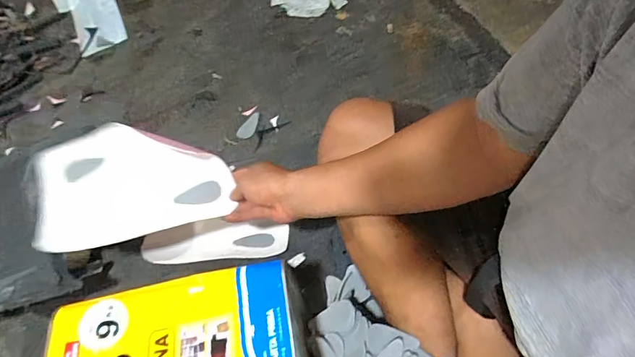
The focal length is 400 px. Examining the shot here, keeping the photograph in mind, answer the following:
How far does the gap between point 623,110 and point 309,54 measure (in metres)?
0.79

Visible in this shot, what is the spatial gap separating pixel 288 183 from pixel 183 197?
0.19m

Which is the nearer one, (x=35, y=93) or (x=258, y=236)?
(x=258, y=236)

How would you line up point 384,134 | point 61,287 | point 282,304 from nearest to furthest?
point 282,304 → point 384,134 → point 61,287

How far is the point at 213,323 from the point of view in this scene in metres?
0.42

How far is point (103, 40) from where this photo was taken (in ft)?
3.50

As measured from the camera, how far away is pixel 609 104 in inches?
9.39

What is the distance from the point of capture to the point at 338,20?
38.72 inches

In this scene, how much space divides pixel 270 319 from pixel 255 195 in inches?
6.49

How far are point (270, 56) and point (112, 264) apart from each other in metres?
0.57

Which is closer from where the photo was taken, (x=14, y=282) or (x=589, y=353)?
(x=589, y=353)

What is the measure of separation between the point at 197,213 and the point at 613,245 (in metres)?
0.47

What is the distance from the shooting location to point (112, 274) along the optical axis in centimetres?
67.9

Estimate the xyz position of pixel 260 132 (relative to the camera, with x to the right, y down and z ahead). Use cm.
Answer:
(-11.8, -9.5, 82.9)

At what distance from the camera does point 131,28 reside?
1108mm

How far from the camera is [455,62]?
861mm

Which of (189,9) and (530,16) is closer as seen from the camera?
(530,16)

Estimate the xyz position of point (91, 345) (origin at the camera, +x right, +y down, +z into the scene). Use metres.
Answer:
(-0.233, 0.172, 0.411)

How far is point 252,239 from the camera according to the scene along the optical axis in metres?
0.69

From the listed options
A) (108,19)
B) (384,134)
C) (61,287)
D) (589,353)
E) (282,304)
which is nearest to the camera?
(589,353)

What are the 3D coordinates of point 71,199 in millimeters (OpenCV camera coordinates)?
(-356, 30, 577)

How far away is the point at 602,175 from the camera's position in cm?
25.5

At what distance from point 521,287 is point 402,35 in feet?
2.32
